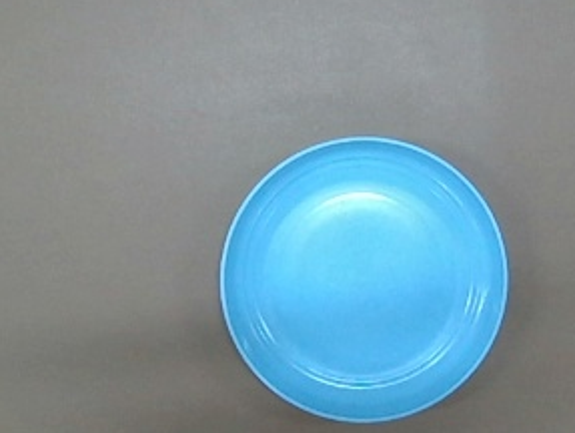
> Say the depth of the blue plate at <365, 279>.
55.0 cm.
> Work out how far the surface at <243, 91> is from the surface at <421, 245>.
16.6 cm.
> i need the depth for the surface at <87, 417>
56.4 cm.
> How far away from the viewer does the surface at <243, 91> sit?
54.8 cm.
> How far is the surface at <517, 327> from me, looking through this camera?
55.4 cm.
> depth of the surface at <405, 181>
54.1 cm.
> Estimate depth: the surface at <75, 403>.
56.4 cm.
> How far does the camera sit from the surface at <421, 245>?
54.7 cm.
